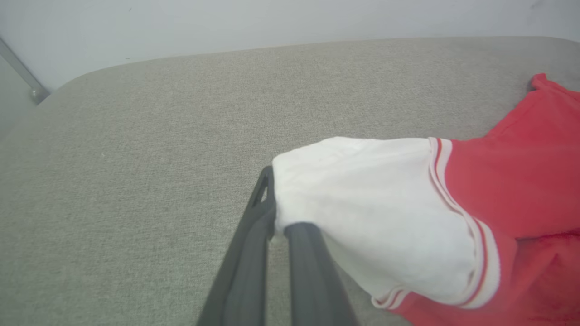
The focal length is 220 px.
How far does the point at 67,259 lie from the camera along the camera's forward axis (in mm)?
161

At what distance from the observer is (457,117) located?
0.801ft

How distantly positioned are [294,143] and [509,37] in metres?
0.514

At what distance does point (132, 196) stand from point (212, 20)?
1.635 feet

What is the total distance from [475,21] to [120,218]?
88.1 cm

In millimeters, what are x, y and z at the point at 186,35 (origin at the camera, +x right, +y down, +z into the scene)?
(-259, -302, 547)

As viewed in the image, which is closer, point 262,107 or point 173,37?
point 262,107

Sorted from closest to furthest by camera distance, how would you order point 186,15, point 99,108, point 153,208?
point 153,208, point 99,108, point 186,15

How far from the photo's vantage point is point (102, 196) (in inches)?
7.64

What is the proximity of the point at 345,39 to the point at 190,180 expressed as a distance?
571mm

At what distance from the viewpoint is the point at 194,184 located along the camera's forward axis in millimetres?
199

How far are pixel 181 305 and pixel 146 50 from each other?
63.8cm

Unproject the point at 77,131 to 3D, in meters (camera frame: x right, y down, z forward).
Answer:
(-0.259, -0.030, 0.259)

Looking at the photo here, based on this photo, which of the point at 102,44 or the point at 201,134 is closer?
the point at 201,134

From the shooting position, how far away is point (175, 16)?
51.5cm

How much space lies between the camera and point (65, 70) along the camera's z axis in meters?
0.575

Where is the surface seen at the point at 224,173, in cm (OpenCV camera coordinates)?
(-6.0, 1.7, 20.5)

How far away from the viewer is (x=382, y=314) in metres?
0.142

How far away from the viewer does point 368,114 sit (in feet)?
0.822

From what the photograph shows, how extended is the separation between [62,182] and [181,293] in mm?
174

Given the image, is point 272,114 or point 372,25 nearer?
point 272,114

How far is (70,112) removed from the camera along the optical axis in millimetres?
291

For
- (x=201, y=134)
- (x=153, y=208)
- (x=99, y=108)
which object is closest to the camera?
(x=153, y=208)
